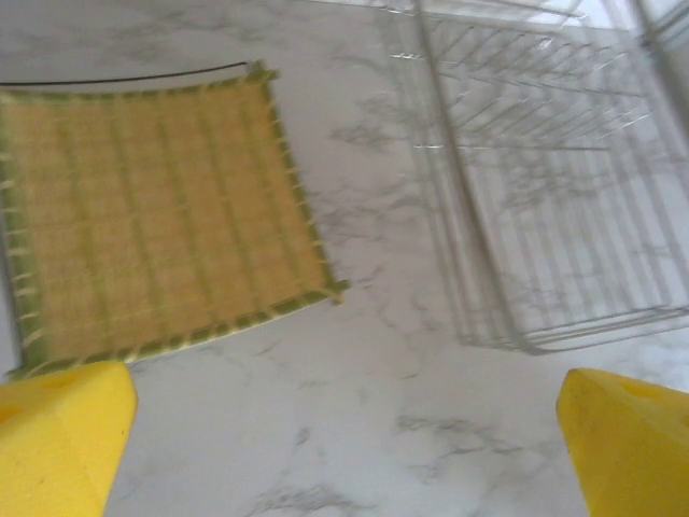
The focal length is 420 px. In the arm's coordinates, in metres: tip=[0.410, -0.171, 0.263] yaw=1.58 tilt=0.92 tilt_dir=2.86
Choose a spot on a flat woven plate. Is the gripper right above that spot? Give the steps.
Flat woven plate: at (151, 259)
Where the gripper would land: (232, 403)
Error right in the picture ≈ -0.070 m
Error up in the picture ≈ 0.099 m
Picture right, in the arm's axes = (cos(yaw), sin(yaw)) = (cos(1.58), sin(1.58)) = (-0.009, 1.000)
Picture up, in the arm's axes = (-sin(yaw), cos(yaw)) = (-1.000, -0.009)
Move = error right × picture right + error up × picture up = -0.070 × (-0.009, 1.000) + 0.099 × (-1.000, -0.009) = (-0.098, -0.071) m
Goal = tip + move = (0.410, -0.171) + (-0.098, -0.071) = (0.312, -0.242) m
Length of the move = √((-0.098)² + (-0.071)²) = 0.121 m
Lined up (within 0.02 m)? 0.121 ≥ 0.02, so no
